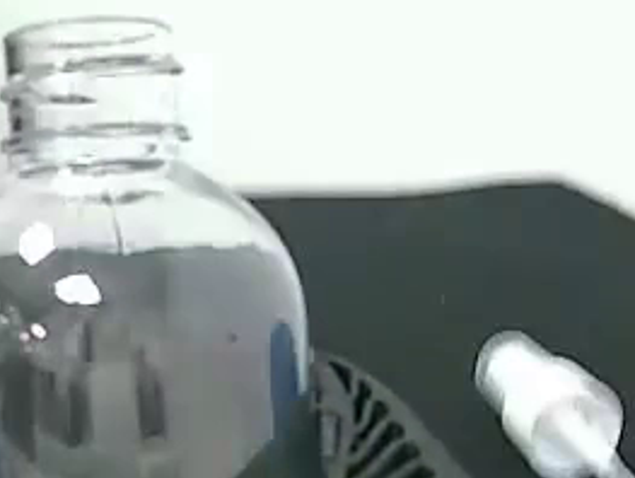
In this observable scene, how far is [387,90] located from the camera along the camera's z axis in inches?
25.86

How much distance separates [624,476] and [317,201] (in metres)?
0.196

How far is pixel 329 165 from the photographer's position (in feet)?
2.310

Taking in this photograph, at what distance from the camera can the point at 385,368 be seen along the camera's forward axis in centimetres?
31.3

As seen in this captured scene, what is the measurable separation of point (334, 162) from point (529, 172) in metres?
0.161

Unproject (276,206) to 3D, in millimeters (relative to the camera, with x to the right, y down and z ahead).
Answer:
(-16, -13, 433)

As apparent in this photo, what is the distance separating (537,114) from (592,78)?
3.7 cm

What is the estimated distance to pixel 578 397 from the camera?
0.275 meters

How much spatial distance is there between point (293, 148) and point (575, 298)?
36.3 cm

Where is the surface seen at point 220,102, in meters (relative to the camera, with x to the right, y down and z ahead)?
(-0.070, -0.101, 0.804)

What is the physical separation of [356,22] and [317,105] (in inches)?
2.44

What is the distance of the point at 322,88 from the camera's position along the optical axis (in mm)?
707

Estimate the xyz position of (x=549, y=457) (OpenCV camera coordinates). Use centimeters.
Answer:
(5.4, 5.1, 27.2)

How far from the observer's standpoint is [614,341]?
1.200ft

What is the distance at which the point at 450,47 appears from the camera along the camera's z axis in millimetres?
615

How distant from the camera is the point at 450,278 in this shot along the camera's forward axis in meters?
0.392

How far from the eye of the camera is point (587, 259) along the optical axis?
0.441 meters
